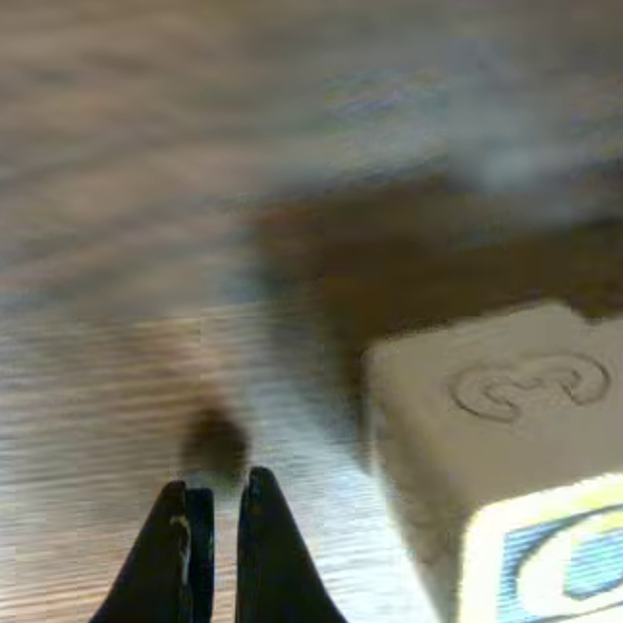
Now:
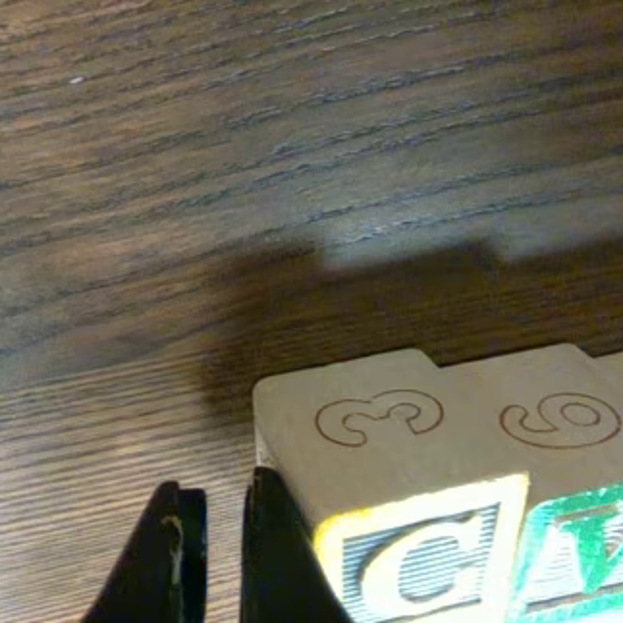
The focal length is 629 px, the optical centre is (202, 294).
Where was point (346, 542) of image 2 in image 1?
[508, 535]
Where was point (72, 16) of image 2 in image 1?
out of view
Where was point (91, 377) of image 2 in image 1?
[196, 314]
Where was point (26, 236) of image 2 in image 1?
[144, 132]
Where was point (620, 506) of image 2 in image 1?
out of view
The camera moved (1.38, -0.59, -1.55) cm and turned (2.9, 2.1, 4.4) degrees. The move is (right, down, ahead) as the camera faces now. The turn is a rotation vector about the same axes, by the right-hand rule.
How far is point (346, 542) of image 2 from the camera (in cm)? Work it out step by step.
Same point in image 1: (508, 535)
Lens distortion: small
Without the rotation = (508, 535) rotated by (-2.9, -2.1, -4.4) degrees = (504, 544)
Parallax in x = 504 - 346 = 158 px
Pixels from centre = 504 - 202 = 302 px
Depth = (focal length * move right - pixels from centre * move ahead) / parallax = (629 * 1.38 - 302 * (-1.55)) / 158 = (868.02 - (-468.1)) / 158 = 1336.12 / 158 = 8.5 cm
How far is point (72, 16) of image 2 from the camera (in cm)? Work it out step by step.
Same point in image 1: out of view, so can't triangulate
Depth by eye ~ 7.5 cm
